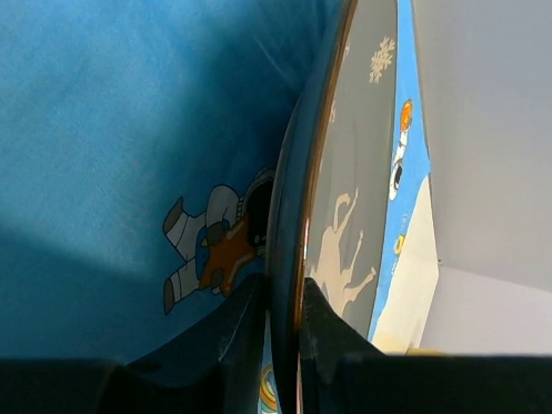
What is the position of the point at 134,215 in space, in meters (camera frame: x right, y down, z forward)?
(-0.036, 0.002, 0.114)

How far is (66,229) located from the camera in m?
0.097

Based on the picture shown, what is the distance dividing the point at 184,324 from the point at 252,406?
4.5cm

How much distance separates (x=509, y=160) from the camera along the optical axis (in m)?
0.495

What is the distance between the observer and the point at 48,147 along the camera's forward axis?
9.0cm

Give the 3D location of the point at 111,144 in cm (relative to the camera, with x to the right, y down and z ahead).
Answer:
(-3.8, -1.4, 10.4)

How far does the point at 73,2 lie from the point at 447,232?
30.71 inches

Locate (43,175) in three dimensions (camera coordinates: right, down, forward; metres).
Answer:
(-0.047, -0.006, 0.090)

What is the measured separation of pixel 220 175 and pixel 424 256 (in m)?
0.616

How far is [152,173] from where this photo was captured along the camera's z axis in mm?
117

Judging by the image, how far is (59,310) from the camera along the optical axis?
0.100 m

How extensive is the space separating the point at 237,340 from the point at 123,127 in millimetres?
57

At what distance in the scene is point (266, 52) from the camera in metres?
0.152

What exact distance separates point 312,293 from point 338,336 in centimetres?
3.3

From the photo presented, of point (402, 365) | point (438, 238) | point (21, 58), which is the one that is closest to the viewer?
point (402, 365)

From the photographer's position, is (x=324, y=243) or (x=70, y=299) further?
(x=324, y=243)

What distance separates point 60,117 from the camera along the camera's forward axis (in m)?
0.091

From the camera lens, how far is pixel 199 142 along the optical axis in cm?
13.1

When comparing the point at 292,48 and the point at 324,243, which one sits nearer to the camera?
the point at 292,48

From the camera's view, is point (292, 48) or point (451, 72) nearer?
point (292, 48)

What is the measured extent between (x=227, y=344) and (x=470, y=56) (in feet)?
1.230

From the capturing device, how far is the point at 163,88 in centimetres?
11.5

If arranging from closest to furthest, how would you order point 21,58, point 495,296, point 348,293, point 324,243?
point 21,58, point 324,243, point 348,293, point 495,296
